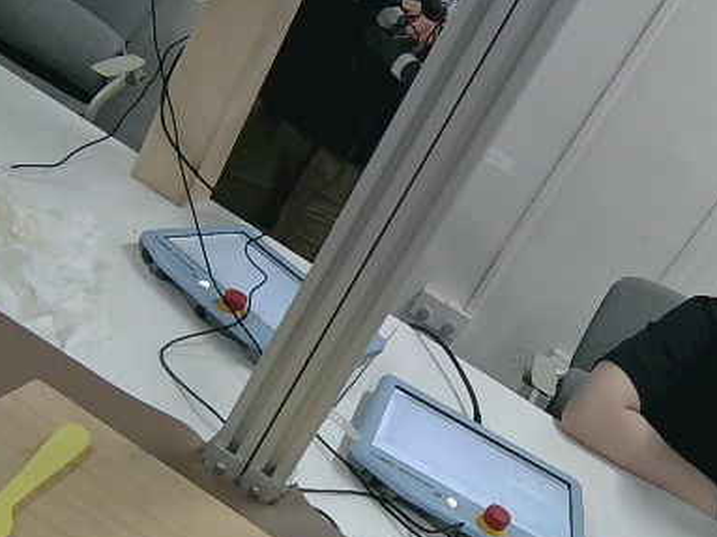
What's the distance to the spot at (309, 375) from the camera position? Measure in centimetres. 61.6cm
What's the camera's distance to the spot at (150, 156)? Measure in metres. 1.318m
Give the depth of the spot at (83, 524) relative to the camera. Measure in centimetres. 53.6cm
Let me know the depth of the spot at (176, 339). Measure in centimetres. 100.4cm
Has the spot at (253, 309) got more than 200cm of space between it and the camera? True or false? false
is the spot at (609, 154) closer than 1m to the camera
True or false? false
